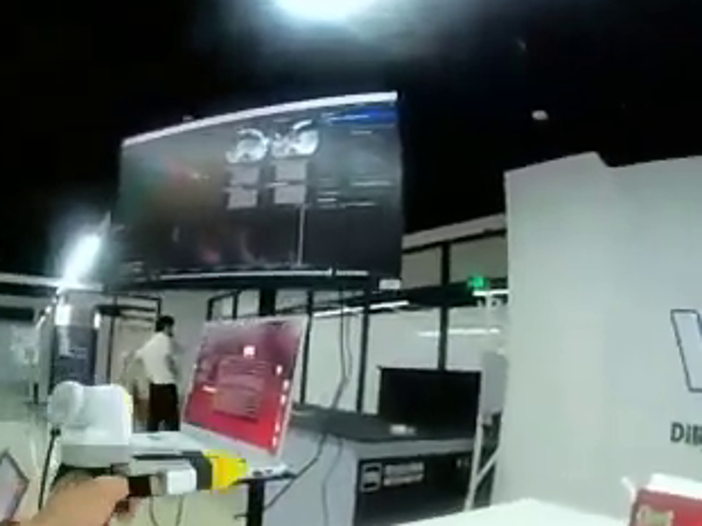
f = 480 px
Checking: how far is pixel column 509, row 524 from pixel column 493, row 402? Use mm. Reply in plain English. I get 1823 millimeters.
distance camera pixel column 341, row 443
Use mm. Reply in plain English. It's roughly 2294 millimeters from the lens.
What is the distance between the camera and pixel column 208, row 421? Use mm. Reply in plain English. 847 millimeters or so.
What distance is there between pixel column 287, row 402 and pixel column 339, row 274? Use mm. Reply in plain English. Close to 219 millimeters.
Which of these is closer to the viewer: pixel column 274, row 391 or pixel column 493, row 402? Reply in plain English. It's pixel column 274, row 391.
